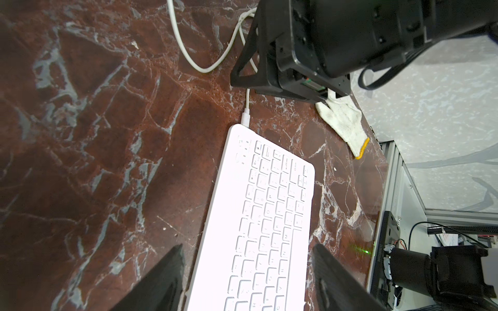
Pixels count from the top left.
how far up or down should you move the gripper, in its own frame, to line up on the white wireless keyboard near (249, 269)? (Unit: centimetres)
9.3 centimetres down.

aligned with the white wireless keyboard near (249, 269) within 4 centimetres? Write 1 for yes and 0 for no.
0

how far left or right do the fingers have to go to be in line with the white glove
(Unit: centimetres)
17.9 centimetres right.

